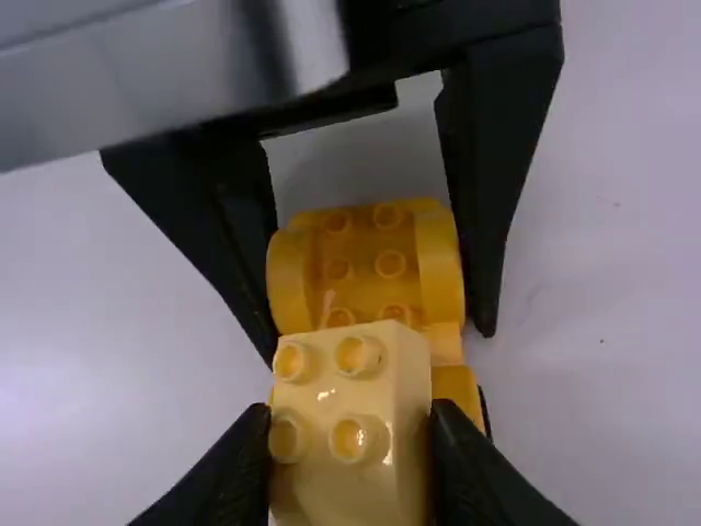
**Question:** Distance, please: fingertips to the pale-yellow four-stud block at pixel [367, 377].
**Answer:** It's 1.3 cm.

